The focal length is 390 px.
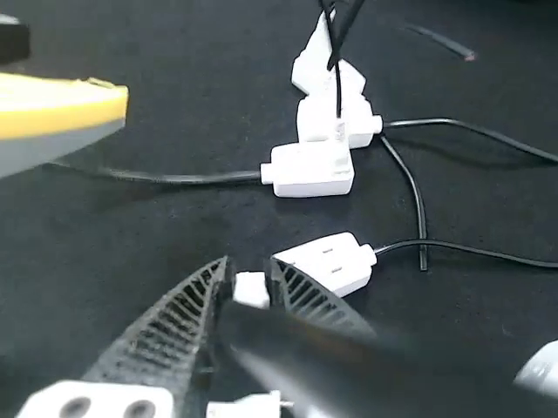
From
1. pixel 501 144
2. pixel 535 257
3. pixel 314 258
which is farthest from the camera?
pixel 501 144

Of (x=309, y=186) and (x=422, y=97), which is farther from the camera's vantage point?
(x=422, y=97)

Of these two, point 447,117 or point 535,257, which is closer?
point 535,257

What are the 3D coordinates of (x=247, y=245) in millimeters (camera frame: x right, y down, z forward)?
(-16, 24, 229)

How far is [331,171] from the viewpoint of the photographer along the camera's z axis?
0.24m

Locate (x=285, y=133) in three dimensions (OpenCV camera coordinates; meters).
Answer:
(0.008, -0.047, 0.266)

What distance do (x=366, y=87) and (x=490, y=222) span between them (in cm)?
12.3

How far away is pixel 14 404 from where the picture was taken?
0.19 metres

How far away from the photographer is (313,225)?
0.772ft

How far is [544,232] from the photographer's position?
235 mm

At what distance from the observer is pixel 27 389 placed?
19.3 cm

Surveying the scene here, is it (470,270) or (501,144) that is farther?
(501,144)

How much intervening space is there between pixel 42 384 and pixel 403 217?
0.21 metres

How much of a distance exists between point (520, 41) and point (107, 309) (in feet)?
1.15

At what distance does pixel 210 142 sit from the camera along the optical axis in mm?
262

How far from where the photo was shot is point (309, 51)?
0.28m

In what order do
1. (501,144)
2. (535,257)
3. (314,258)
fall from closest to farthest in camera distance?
(314,258), (535,257), (501,144)

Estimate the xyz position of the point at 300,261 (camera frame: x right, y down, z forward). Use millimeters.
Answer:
(13, 30, 204)

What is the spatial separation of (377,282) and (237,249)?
0.265ft

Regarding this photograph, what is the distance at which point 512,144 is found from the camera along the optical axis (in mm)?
261

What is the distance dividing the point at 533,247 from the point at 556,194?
44 mm

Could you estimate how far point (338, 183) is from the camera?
23.7 cm

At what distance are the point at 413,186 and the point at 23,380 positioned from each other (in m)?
0.24
